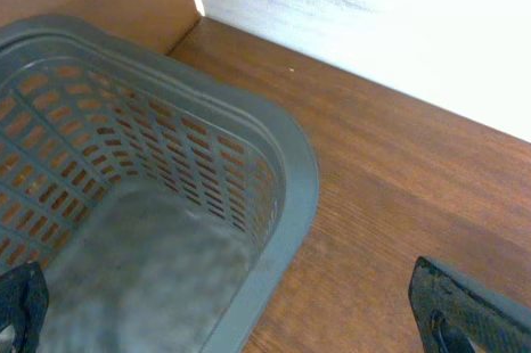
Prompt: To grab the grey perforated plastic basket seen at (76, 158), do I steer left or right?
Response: left

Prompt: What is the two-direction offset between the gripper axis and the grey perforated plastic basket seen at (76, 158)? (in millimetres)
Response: 186mm to the left / 132mm down

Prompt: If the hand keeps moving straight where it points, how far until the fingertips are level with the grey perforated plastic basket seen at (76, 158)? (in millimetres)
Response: 319mm

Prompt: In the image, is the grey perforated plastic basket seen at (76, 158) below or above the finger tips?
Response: above

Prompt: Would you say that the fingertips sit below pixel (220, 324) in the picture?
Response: no

